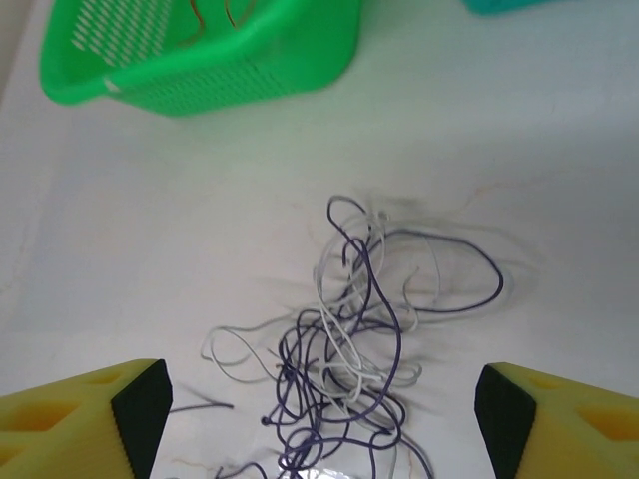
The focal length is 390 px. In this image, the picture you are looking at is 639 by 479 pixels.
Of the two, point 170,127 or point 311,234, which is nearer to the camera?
point 311,234

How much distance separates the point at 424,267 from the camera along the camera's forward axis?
0.22 m

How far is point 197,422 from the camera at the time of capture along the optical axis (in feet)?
0.88

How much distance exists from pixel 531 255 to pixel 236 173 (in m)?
0.21

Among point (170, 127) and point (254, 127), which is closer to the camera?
point (254, 127)

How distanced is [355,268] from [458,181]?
77 millimetres

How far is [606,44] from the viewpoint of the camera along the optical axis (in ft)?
0.65

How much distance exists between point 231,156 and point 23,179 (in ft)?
1.15

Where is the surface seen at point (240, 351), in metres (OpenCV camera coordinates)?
(-0.052, 0.076, 0.265)

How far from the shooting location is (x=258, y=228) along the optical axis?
28.3 cm

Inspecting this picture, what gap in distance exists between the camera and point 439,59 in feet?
0.79

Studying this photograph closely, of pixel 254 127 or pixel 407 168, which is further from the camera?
pixel 254 127

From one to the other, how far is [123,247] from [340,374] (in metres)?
0.24

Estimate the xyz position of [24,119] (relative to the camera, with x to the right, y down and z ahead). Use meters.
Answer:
(-0.401, -0.165, 0.531)

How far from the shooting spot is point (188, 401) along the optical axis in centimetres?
27.7

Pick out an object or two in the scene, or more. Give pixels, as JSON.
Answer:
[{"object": "tangled cables", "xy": [349, 329]}]

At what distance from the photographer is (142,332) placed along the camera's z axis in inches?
12.50

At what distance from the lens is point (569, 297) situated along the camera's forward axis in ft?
0.59
